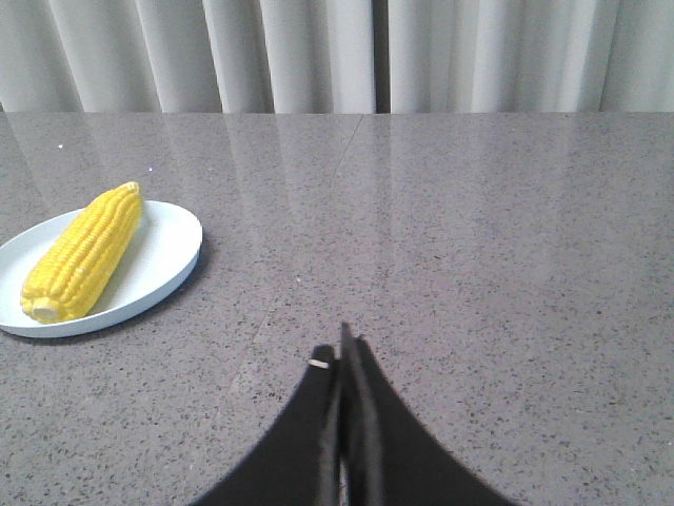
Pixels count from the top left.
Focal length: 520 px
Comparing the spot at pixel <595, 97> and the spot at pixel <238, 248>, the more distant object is the spot at pixel <595, 97>.
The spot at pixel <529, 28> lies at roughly 0.678 meters from the camera.
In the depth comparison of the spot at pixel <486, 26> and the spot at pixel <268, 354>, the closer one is the spot at pixel <268, 354>.
